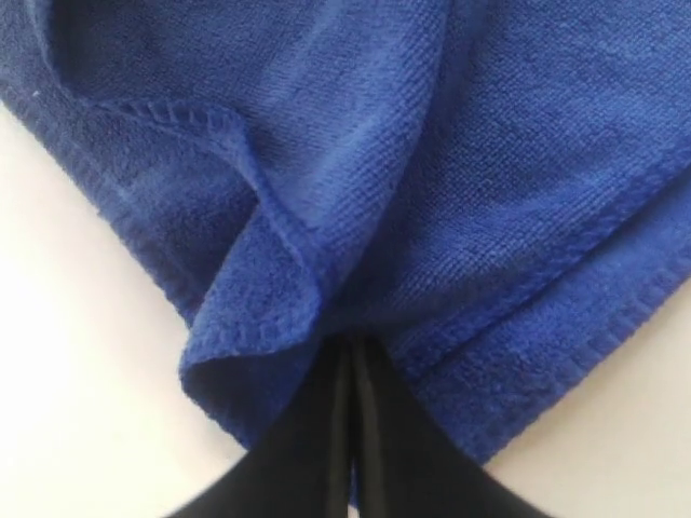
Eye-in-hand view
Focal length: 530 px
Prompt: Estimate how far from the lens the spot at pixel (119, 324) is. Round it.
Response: 0.13m

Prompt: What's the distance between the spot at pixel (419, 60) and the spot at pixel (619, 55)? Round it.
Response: 0.05m

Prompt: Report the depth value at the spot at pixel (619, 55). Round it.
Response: 0.12m

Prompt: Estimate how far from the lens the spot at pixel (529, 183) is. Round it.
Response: 0.12m

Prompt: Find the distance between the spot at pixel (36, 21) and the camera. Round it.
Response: 0.13m

